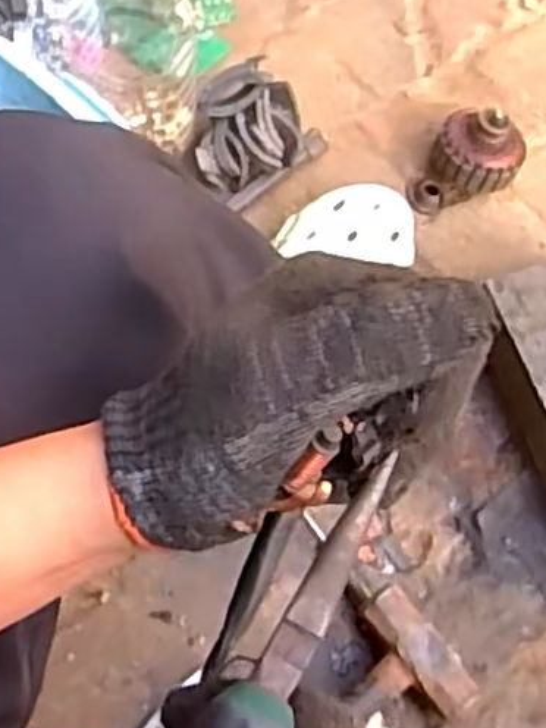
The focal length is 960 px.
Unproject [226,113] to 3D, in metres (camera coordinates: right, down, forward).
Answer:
(-0.041, -0.217, 0.842)

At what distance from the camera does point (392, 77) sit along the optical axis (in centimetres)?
92.1

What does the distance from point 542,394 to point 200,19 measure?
1.609ft

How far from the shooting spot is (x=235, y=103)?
0.84 meters

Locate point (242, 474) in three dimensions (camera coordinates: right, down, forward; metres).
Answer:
(-0.008, 0.030, 0.253)

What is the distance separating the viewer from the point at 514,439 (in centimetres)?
79.4

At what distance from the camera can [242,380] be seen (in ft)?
0.81

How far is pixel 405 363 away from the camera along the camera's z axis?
241 mm

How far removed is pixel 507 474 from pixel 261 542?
0.52 m

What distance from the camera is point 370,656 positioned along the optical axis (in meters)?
0.70

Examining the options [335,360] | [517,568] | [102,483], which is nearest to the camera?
[335,360]

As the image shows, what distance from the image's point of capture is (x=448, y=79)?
920 mm

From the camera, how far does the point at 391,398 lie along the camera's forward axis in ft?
0.83

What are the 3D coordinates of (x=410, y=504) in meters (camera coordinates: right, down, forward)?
(0.111, 0.114, 0.777)

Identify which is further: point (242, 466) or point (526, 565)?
point (526, 565)

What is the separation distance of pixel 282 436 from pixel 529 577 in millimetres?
555

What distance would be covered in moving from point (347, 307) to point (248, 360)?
0.03 m

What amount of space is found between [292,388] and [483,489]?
57.1 centimetres

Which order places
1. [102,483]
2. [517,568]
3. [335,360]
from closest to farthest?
[335,360] < [102,483] < [517,568]

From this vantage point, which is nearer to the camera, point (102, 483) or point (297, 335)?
point (297, 335)

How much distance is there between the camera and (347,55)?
92.9 cm

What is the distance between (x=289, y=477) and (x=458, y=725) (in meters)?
0.53

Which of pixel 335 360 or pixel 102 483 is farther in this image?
pixel 102 483
